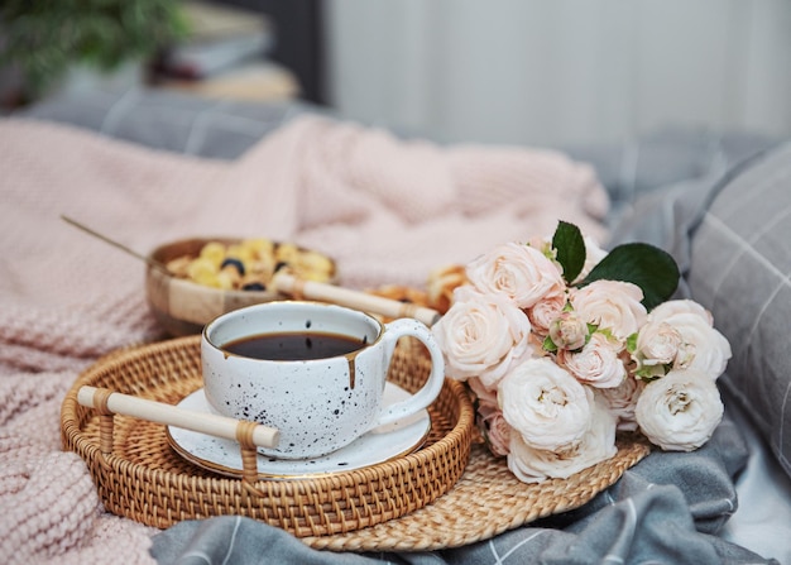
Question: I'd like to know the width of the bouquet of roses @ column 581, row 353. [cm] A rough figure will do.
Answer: ~17 cm

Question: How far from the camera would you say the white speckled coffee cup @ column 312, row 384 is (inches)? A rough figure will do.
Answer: ~32 in

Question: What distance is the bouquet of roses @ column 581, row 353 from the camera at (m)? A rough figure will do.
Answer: ~0.85 m

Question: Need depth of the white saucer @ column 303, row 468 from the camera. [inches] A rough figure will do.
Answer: ~33 in

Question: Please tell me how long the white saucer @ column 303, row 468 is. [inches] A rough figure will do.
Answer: ~6 in

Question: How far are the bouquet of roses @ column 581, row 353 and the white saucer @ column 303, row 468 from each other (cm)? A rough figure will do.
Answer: ~17 cm

